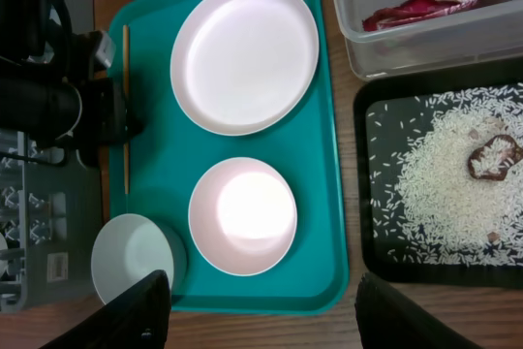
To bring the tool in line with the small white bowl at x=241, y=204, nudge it left.
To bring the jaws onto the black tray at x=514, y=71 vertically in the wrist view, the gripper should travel 3.8 cm up.
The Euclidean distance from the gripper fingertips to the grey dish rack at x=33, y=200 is 37.7 cm.
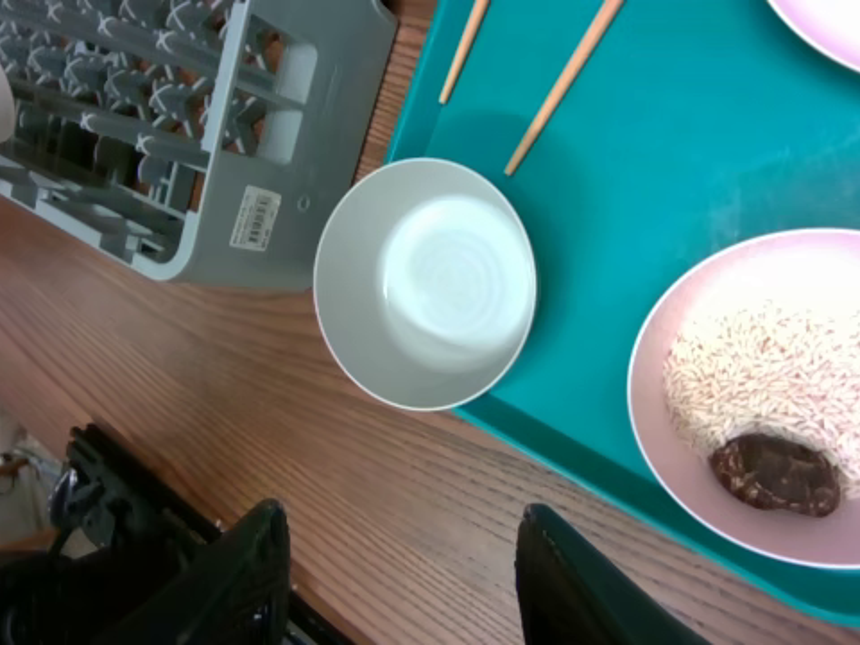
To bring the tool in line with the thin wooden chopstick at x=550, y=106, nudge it right.
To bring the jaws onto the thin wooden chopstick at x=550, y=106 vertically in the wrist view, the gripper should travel 4.8 cm up.
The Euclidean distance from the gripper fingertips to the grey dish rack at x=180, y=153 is 28.1 cm.
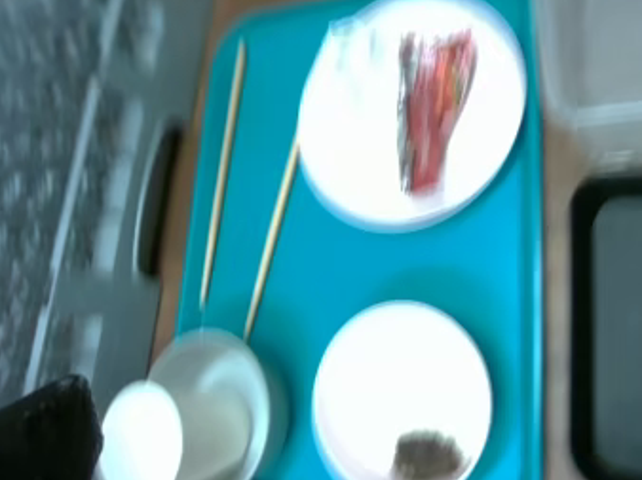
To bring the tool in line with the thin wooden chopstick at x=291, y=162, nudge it left.
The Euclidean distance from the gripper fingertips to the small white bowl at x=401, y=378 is 34.2 cm.
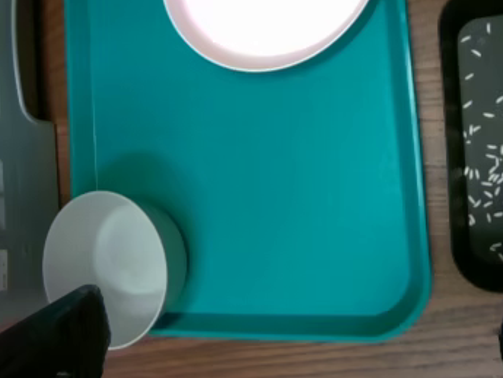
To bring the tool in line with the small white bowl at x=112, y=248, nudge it left.
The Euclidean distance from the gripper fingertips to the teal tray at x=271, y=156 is 27.7 cm.
